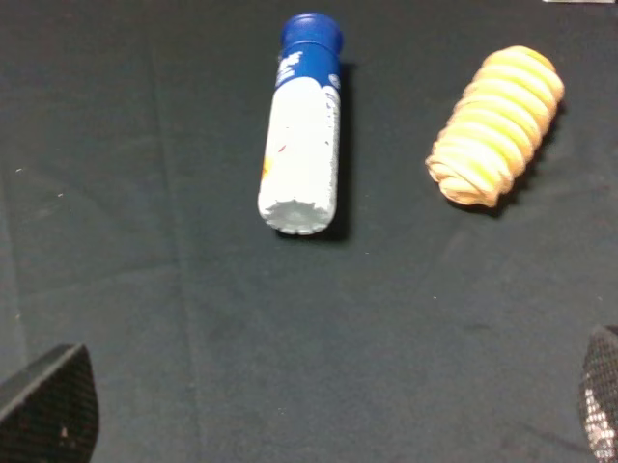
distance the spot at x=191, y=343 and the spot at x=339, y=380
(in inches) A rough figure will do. about 4 inches
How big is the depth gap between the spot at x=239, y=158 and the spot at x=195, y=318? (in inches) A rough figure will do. about 3 inches
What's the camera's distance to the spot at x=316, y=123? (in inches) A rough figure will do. about 16 inches
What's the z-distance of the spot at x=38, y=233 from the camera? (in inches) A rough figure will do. about 16 inches
